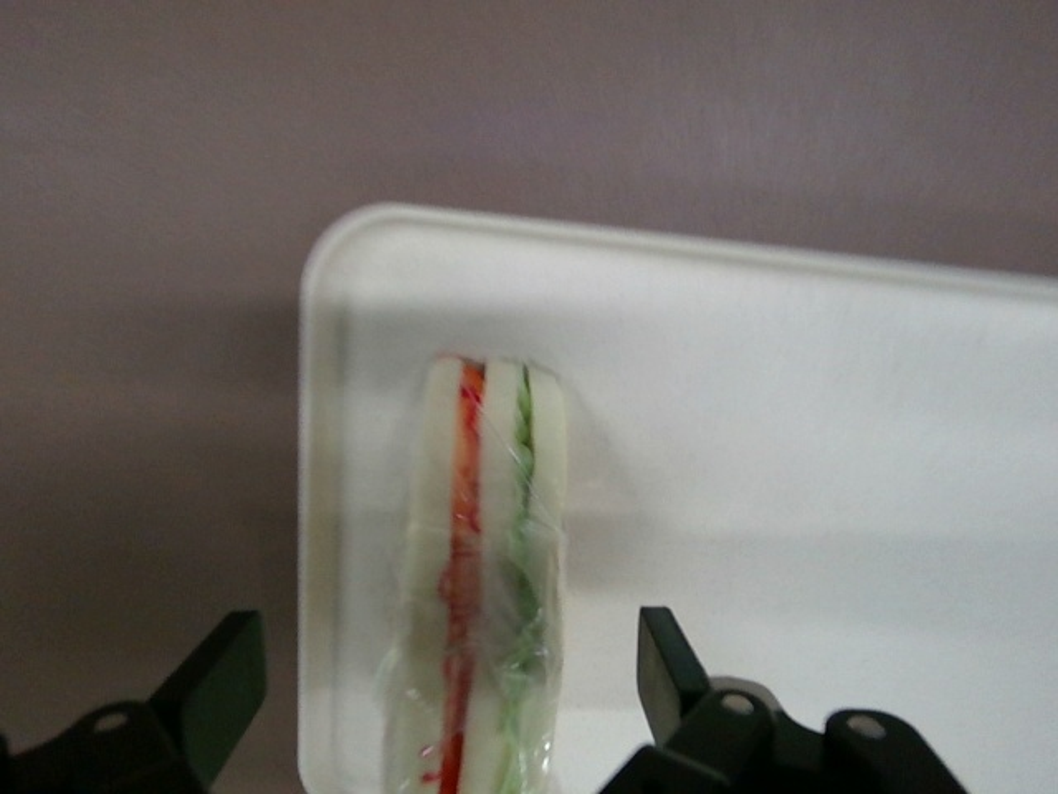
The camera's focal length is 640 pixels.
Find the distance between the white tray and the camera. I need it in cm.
Approximately 23.2 centimetres
